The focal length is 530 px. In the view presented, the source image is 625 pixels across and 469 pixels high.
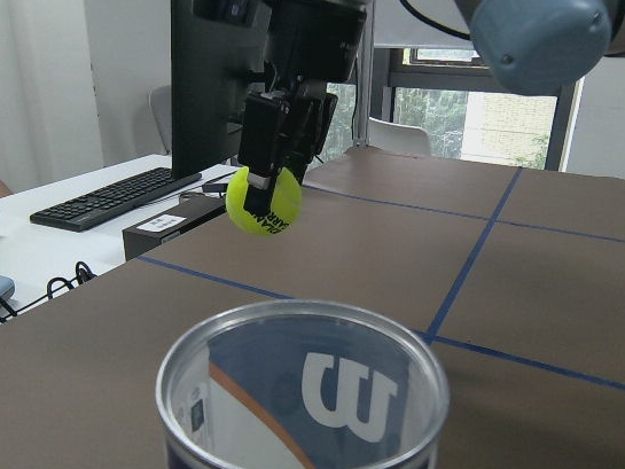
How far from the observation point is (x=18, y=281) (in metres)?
0.853

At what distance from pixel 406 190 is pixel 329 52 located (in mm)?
674

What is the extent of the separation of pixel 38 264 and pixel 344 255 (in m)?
0.550

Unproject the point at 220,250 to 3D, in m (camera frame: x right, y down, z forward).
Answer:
(-0.129, 0.023, 0.743)

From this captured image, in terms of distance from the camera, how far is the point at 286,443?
172 mm

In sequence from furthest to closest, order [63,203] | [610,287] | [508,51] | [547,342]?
[63,203] → [610,287] → [547,342] → [508,51]

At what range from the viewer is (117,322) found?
560 millimetres

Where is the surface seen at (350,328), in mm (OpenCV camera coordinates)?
(12, 29, 164)

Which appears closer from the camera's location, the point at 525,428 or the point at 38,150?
the point at 525,428

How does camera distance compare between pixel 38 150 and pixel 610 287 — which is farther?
pixel 38 150

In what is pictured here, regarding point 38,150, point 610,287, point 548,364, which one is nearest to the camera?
point 548,364

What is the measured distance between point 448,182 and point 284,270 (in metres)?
0.518

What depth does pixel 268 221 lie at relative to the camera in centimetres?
40.5

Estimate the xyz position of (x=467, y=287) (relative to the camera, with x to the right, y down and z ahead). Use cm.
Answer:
(19.0, 6.5, 65.6)

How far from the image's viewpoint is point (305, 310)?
16.5 cm

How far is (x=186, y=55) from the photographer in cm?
89.2

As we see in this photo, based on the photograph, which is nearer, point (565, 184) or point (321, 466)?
point (321, 466)

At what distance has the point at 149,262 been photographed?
0.701 meters

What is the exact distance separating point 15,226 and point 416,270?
838 mm

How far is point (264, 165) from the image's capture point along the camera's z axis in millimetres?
371

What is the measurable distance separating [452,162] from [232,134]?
50.8 centimetres

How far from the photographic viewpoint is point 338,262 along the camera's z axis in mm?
715

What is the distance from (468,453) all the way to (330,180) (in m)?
0.734
